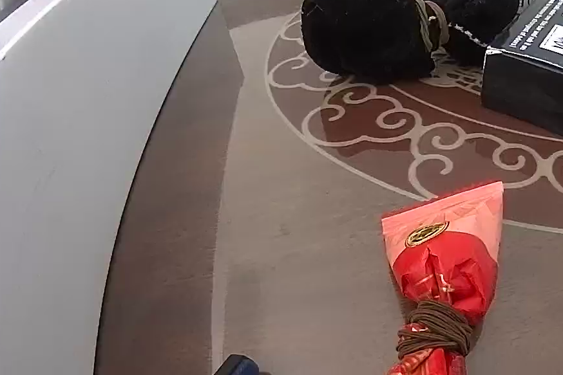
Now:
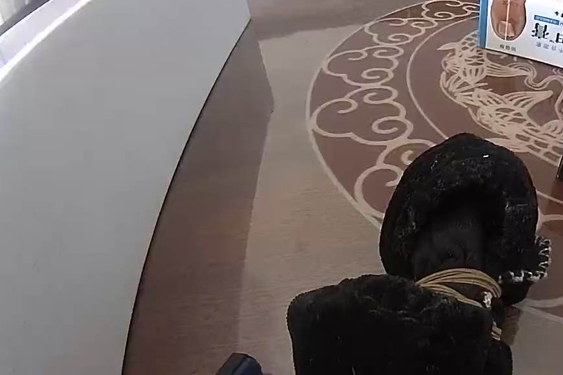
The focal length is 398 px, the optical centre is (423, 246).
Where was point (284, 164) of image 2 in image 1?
[244, 113]
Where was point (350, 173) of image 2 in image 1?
[300, 114]
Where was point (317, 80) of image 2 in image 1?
[275, 45]
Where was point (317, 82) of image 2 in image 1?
[275, 47]
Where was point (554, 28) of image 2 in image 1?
out of view
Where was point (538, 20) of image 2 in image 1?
out of view
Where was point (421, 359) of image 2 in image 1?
moved
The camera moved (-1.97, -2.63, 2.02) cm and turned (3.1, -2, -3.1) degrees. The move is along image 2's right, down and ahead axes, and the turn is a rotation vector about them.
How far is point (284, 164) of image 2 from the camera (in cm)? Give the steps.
In image 1: (244, 113)
Lens distortion: too large to triangulate
Depth: about 16.7 cm
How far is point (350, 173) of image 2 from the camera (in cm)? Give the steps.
In image 1: (300, 114)
Lens distortion: too large to triangulate
Depth: about 16.3 cm
